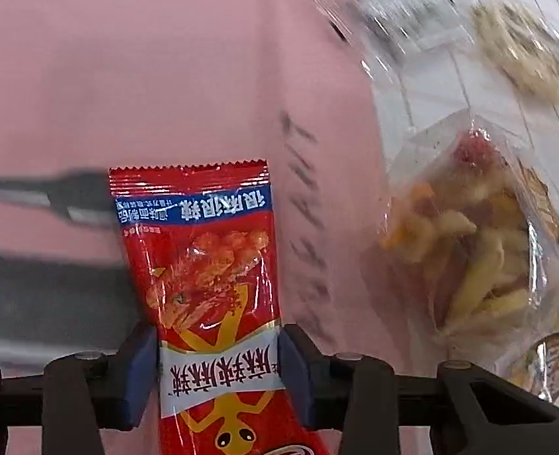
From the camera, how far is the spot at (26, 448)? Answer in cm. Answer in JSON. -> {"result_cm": 13.8}
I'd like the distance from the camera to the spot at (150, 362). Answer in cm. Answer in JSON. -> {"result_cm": 12.7}
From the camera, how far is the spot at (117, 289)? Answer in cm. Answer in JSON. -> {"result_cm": 17.1}
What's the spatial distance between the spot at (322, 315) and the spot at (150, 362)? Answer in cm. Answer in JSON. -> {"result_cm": 8.5}
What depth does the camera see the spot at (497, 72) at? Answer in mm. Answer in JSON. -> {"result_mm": 307}
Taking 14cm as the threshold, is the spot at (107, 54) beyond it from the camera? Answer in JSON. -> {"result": true}
